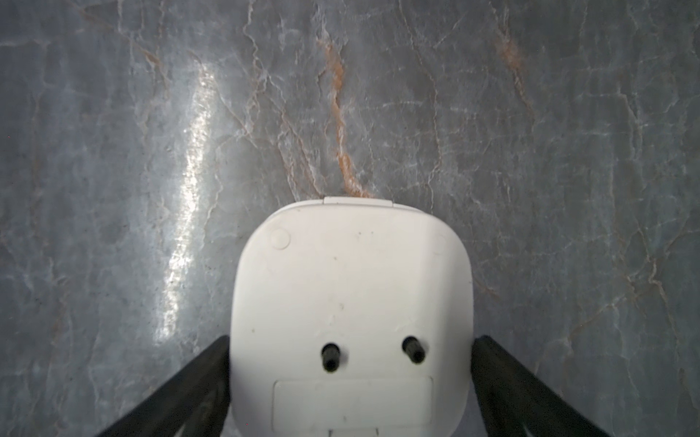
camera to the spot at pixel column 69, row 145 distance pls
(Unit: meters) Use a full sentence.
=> The camera sees the spot at pixel column 69, row 145 at a depth of 0.116 meters.
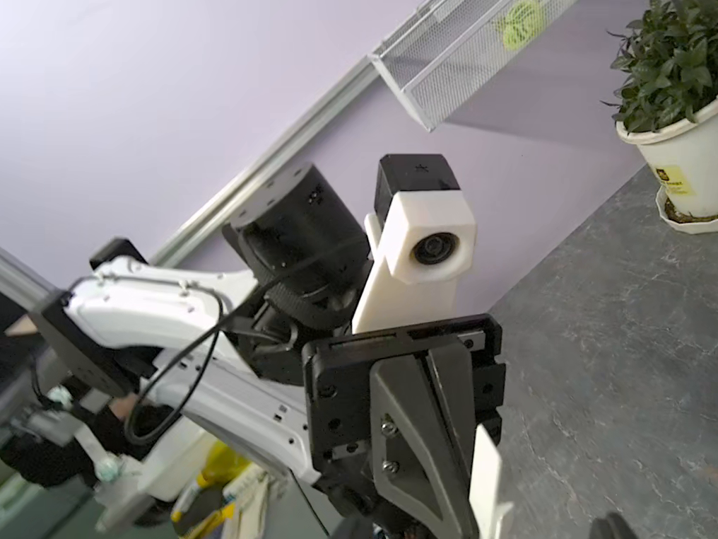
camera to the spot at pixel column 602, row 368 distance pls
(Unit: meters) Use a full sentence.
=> The camera sees the spot at pixel column 602, row 368 at a depth of 0.497 meters.
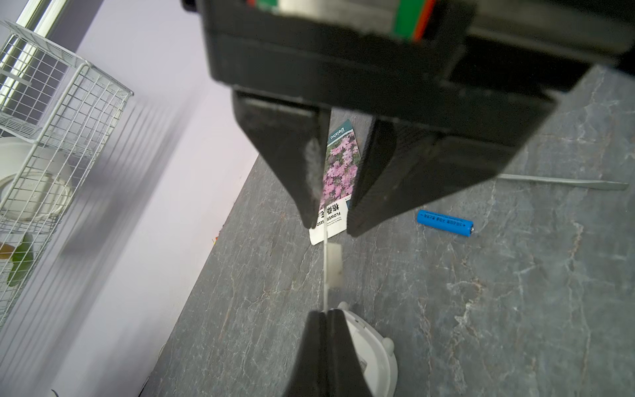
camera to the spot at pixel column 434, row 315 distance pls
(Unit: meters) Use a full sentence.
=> The camera sees the spot at pixel column 434, row 315 at a depth of 0.205 meters.
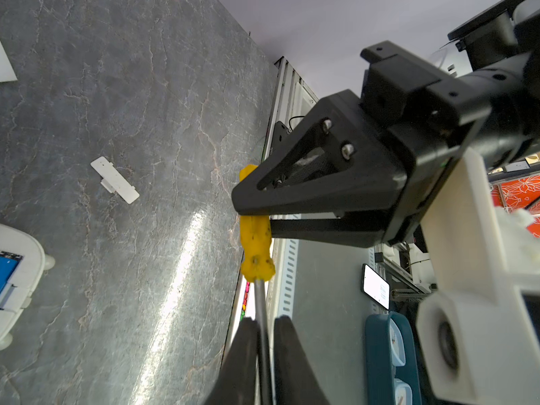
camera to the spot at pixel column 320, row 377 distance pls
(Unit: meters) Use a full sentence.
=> The camera sees the spot at pixel column 320, row 377 at a depth of 0.438 meters.
